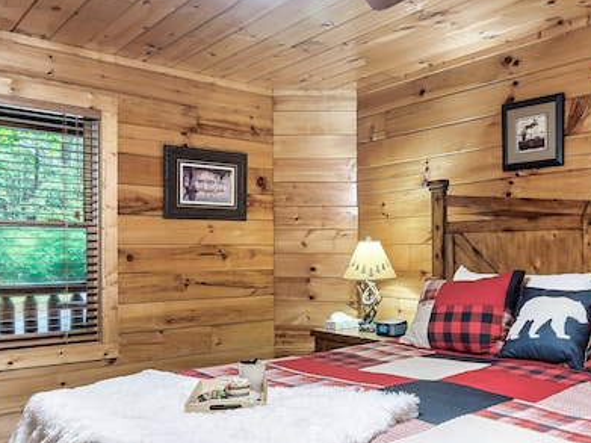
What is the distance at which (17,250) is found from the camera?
329cm

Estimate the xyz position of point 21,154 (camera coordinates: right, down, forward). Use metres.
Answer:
(-1.42, -0.34, 3.32)

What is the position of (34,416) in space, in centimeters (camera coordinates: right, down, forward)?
(-78, 60, 186)

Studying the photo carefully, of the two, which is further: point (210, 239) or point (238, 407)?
point (210, 239)

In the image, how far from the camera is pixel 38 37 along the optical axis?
335 centimetres

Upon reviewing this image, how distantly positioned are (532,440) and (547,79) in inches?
84.9

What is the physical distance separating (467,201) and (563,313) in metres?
1.07

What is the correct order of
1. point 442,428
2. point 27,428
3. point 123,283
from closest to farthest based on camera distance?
1. point 442,428
2. point 27,428
3. point 123,283

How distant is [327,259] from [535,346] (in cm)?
194

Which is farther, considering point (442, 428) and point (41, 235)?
point (41, 235)

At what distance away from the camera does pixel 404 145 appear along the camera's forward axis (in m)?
3.72

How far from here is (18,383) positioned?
325 centimetres

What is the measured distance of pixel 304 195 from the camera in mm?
4075

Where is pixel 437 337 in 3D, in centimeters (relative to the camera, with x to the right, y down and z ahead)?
(65, 54, 261)

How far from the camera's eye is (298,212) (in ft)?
13.4

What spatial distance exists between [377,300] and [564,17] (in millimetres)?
1853

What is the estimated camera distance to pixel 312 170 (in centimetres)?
409

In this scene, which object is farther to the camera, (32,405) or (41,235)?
(41,235)

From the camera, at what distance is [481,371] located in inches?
83.9

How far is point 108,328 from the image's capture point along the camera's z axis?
3479 mm

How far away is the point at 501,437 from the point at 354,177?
2816 millimetres

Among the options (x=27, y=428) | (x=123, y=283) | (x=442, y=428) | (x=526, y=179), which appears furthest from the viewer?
(x=123, y=283)

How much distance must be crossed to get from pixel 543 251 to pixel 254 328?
2.02 metres
